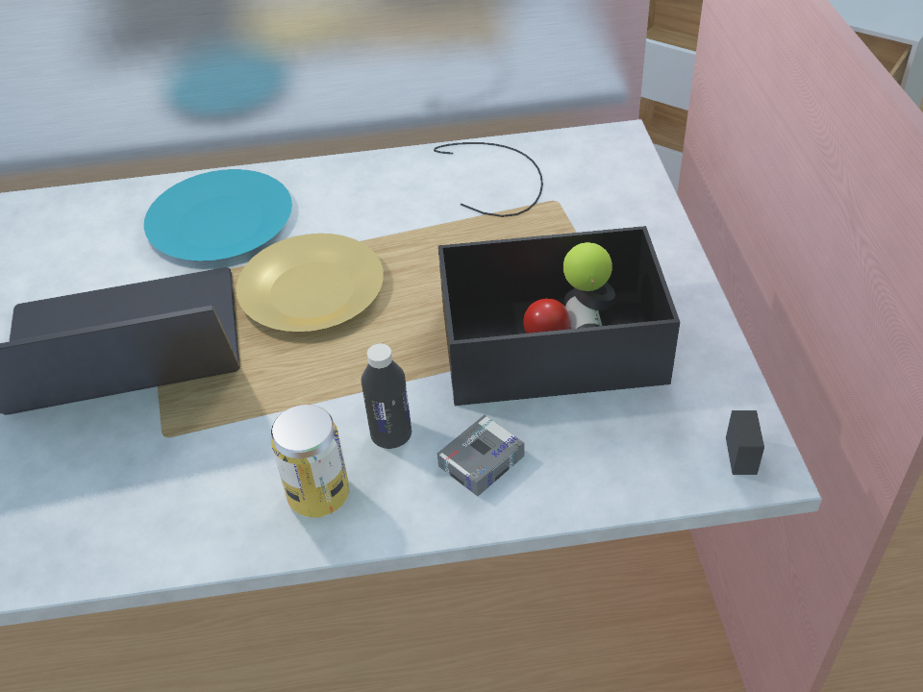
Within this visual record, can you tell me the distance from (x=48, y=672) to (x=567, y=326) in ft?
4.502

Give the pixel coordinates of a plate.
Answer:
(310,282)

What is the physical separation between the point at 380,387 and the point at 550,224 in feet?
1.731

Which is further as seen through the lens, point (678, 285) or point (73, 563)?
point (678, 285)

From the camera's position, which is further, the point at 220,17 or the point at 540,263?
the point at 220,17

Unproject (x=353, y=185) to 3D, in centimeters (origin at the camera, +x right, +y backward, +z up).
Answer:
(-18.8, -174.1, 28.0)

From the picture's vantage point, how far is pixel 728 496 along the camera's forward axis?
4.094 feet

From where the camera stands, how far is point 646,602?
210.1 cm

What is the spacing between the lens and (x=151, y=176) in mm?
1787

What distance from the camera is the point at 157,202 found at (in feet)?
5.564

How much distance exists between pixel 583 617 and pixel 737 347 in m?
0.876

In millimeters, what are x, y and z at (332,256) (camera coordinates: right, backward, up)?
(-206, -1595, 143)

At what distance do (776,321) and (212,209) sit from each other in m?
0.944

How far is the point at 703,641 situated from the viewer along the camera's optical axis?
2033 mm

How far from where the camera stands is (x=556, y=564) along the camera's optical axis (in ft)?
7.135

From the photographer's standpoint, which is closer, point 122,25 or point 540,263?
point 540,263

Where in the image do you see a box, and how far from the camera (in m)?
(744, 442), 1.234 m

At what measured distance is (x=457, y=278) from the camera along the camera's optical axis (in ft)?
4.811

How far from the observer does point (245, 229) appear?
1661 millimetres
